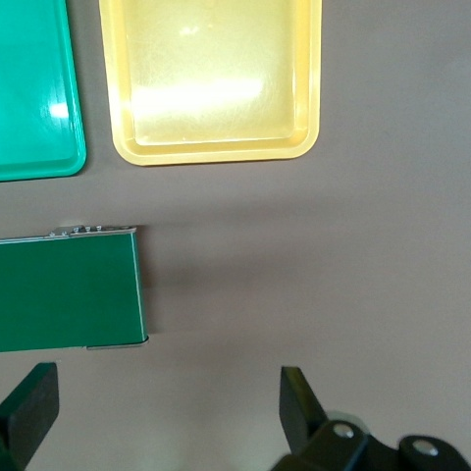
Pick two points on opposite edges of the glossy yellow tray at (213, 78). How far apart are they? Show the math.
True size ≈ 26.4 cm
Opposite edges: (108, 82), (319, 82)
Size in pixels = 319 − 108 = 211 px
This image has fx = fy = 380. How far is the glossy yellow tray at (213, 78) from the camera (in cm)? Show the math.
Distance from the camera = focal length × true size ÷ size in pixels = 380 × 26.4 ÷ 211 = 47.5 cm
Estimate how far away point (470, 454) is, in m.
0.640
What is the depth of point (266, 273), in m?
0.559
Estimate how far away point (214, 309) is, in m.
0.572
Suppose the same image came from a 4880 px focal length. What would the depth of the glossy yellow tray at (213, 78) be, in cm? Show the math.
Distance from the camera = focal length × true size ÷ size in pixels = 4880 × 26.4 ÷ 211 = 610.6 cm
